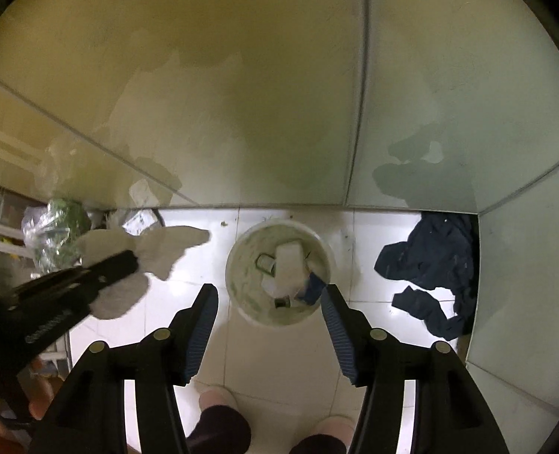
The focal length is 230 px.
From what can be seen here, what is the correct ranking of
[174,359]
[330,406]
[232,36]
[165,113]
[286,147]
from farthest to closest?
[330,406] > [286,147] > [165,113] > [232,36] > [174,359]

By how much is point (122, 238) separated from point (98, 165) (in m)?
0.267

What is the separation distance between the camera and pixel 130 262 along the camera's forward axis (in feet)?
0.455

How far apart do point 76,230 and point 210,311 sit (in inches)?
26.52

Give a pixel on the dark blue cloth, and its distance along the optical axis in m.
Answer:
(427, 266), 0.434 m

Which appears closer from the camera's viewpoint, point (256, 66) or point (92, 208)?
point (256, 66)

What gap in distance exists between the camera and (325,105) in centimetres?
18.7

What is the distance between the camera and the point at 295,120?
21.5 centimetres

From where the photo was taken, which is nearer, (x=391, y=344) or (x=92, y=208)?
(x=391, y=344)

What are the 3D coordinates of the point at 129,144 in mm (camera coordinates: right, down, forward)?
(-209, -117, 256)

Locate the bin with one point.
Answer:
[237, 285]

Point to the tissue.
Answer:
(162, 248)

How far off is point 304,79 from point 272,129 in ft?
0.272

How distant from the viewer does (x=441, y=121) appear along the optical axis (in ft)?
0.551

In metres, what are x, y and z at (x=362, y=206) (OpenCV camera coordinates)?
(0.176, -0.043, 0.459)

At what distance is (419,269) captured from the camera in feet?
1.450

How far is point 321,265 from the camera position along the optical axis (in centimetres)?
44.7

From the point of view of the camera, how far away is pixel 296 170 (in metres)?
0.332

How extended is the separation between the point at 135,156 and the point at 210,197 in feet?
0.689

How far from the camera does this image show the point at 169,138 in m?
0.251
